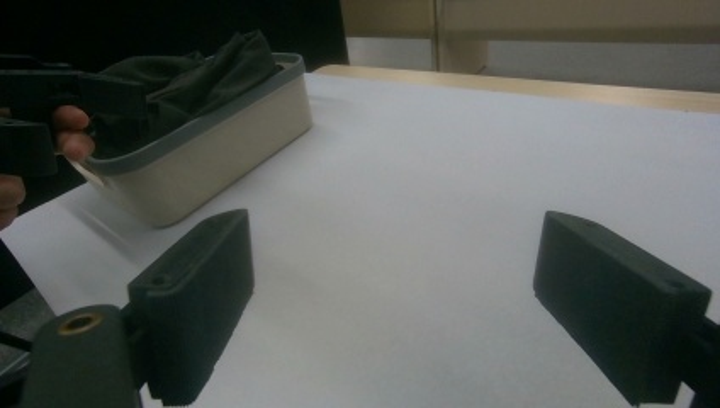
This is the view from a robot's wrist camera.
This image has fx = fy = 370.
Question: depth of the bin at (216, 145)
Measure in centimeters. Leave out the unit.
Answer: 38.9

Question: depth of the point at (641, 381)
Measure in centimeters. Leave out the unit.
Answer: 6.5

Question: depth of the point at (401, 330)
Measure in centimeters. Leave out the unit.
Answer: 24.4

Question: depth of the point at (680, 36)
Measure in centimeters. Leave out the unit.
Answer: 125.5

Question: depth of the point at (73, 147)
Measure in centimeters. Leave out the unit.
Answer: 23.6

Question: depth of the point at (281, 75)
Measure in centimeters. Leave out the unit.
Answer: 42.8

